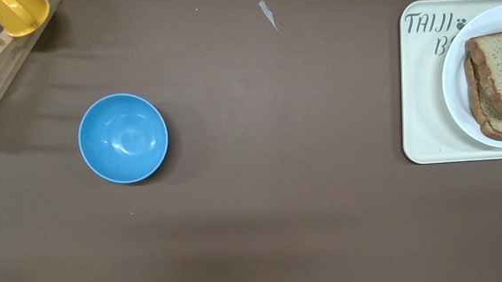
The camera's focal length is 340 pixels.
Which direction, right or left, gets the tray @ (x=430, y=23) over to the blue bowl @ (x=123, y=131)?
Left.
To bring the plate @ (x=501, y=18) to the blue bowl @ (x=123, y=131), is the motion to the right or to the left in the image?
Left.
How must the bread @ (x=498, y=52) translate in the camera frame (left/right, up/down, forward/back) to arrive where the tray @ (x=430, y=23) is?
Left 3.1 in, up 2.5 in, forward 1.7 in.
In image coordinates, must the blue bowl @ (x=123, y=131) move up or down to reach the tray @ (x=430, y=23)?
Up.
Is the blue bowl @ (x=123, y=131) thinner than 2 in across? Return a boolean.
False
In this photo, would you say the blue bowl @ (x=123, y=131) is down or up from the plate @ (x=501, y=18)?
Down.
